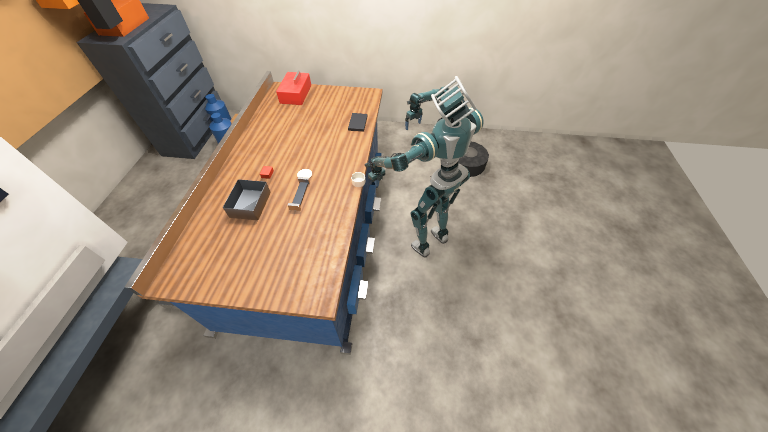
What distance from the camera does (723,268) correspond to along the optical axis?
2859 mm

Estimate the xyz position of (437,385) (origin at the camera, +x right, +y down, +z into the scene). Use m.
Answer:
(0.389, 1.233, 2.273)

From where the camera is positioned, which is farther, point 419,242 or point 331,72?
point 331,72

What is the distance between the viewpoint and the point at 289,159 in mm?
2474

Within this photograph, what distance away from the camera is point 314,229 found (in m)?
2.069

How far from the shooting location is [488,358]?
238.5cm

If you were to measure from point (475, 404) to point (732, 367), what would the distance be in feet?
6.549

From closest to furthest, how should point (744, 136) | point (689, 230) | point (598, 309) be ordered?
point (598, 309) < point (689, 230) < point (744, 136)

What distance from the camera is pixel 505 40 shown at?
10.565 ft

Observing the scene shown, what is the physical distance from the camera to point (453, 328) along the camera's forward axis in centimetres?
252.1

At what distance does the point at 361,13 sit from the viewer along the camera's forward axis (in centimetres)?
317.1

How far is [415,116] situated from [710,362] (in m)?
2.901

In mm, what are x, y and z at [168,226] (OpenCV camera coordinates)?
(-1341, 65, 1944)

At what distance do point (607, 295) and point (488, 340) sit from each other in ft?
3.827

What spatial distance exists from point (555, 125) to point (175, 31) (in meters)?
4.404

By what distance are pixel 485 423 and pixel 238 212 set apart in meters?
2.193

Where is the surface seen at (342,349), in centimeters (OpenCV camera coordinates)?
(-31.5, 101.4, 237.2)

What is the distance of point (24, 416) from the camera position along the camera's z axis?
165.9 centimetres

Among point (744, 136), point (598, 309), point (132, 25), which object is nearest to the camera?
point (598, 309)

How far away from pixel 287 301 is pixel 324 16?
9.643 ft

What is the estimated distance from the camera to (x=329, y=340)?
7.482ft

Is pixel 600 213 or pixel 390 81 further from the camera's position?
pixel 390 81

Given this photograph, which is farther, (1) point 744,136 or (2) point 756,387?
(1) point 744,136
